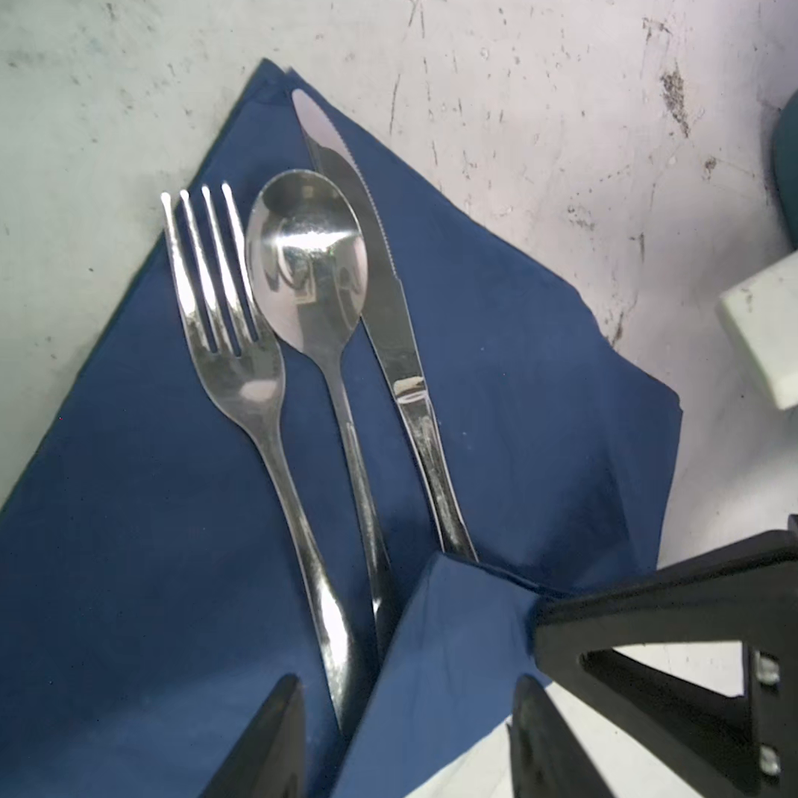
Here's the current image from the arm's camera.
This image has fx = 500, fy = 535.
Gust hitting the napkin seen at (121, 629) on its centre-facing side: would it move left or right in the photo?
left

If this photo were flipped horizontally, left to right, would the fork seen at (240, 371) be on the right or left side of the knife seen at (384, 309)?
right

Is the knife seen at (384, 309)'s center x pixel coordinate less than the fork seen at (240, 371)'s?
no

